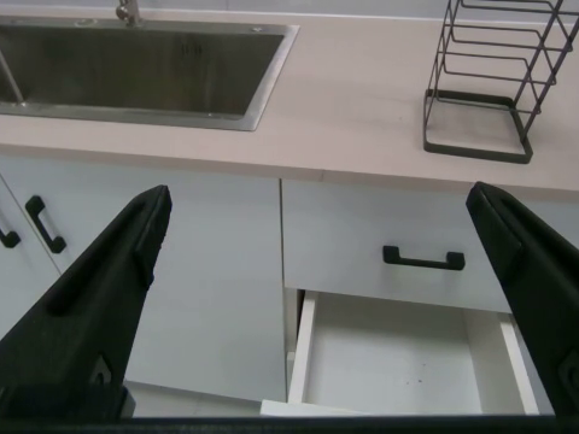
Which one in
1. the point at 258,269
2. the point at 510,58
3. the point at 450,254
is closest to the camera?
the point at 450,254

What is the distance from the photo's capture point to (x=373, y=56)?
69.2cm

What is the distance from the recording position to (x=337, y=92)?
586 millimetres

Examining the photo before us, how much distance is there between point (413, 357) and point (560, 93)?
492mm

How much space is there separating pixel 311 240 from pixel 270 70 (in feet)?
0.959

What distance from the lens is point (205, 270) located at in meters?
0.604

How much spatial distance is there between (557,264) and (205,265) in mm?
543

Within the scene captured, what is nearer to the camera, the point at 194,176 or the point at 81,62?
the point at 194,176

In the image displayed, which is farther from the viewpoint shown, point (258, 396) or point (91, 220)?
point (258, 396)

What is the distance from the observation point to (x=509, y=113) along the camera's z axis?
52.4cm

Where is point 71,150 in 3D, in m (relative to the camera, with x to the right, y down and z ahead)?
(-0.257, -0.079, 0.468)

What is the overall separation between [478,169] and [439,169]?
0.147 ft

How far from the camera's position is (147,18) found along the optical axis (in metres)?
0.887

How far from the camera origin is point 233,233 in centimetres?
54.0

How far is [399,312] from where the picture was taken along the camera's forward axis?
77.1 centimetres

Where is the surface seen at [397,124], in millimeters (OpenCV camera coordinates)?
(138, -118, 508)

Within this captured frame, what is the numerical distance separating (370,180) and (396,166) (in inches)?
1.32

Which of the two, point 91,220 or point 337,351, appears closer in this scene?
point 91,220

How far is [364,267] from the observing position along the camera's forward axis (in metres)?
0.551

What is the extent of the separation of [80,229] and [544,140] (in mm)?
644

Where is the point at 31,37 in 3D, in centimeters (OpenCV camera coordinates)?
(-56.1, -39.0, 86.8)

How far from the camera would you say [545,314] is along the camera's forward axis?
9.2cm

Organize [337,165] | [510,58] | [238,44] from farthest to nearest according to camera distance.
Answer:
[238,44] → [510,58] → [337,165]
